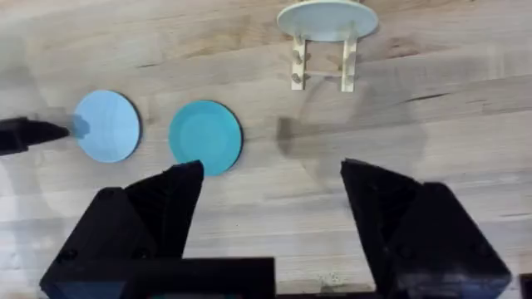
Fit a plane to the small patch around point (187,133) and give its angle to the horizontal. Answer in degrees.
1°.
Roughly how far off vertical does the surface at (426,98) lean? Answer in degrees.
90°.
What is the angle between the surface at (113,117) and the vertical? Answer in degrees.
87°.
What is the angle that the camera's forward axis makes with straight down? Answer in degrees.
14°.
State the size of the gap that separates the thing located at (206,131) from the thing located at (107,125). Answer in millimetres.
48 millimetres.
